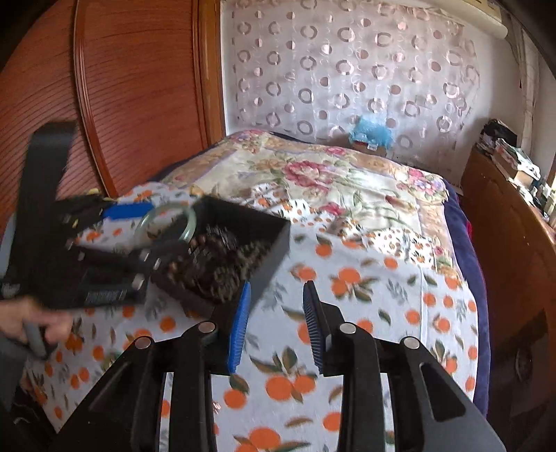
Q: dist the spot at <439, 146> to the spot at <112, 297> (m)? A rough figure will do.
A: 2.14
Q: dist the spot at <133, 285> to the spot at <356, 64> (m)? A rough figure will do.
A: 2.00
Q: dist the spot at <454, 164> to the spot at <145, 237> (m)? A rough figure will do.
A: 2.22
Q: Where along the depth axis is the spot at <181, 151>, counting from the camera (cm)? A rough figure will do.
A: 109
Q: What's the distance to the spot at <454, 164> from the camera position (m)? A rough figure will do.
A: 1.37
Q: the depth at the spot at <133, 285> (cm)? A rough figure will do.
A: 11
